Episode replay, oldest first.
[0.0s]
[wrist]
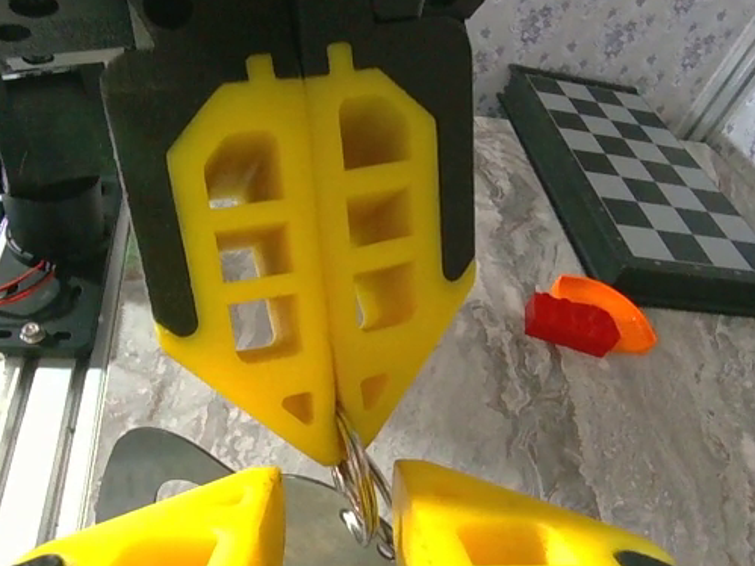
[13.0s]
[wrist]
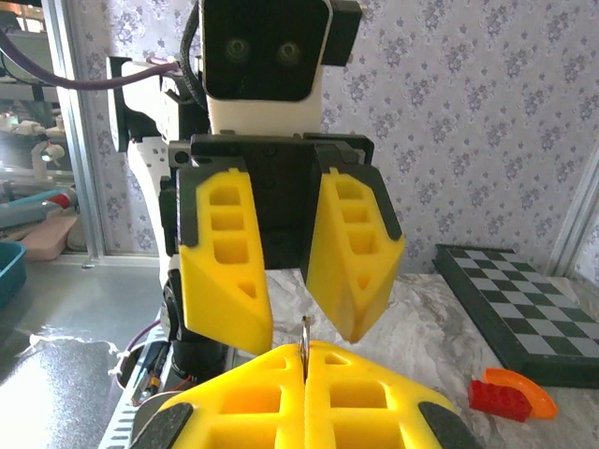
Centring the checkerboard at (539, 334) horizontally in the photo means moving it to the left.
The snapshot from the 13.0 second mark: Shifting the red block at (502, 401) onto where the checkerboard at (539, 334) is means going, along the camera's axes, 11 cm to the right, 6 cm up and 9 cm forward.
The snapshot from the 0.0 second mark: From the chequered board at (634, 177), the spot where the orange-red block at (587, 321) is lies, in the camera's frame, 10 cm to the left, 13 cm down and 13 cm back.
